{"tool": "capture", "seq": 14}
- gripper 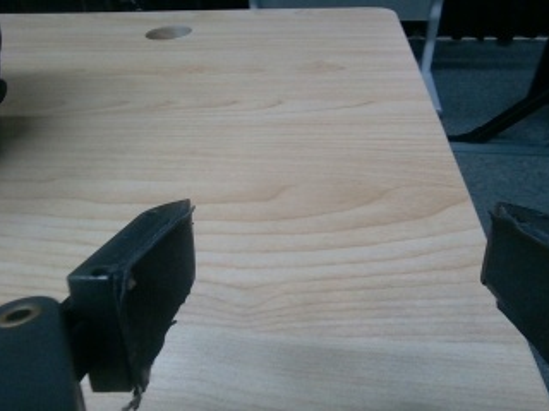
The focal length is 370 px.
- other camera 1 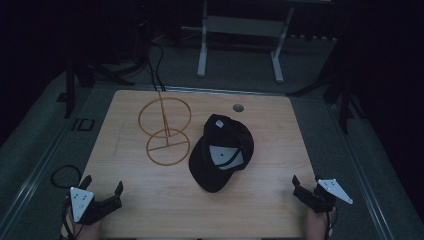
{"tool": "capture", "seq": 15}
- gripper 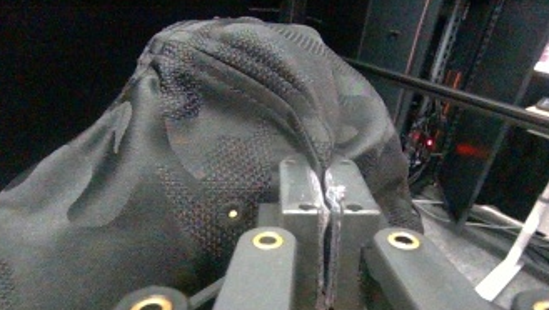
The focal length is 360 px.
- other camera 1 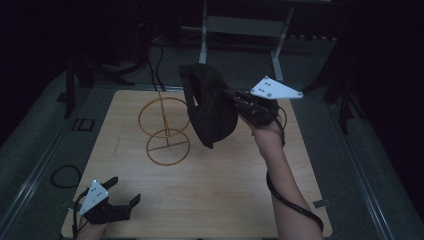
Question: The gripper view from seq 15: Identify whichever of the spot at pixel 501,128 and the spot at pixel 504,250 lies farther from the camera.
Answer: The spot at pixel 504,250

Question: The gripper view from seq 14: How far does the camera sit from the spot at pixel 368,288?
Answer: 0.147 m

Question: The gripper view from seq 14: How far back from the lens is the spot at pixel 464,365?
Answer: 0.121 m

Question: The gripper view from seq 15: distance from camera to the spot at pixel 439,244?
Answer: 1.688 m

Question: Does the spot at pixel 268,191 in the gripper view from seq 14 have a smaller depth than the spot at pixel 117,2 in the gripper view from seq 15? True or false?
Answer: True

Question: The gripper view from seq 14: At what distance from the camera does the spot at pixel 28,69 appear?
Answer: 0.360 m

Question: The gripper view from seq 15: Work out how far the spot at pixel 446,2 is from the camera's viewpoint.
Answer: 1.740 m

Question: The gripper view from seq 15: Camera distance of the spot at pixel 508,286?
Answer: 1.492 m

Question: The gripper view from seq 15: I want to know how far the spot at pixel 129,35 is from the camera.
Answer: 1.066 m

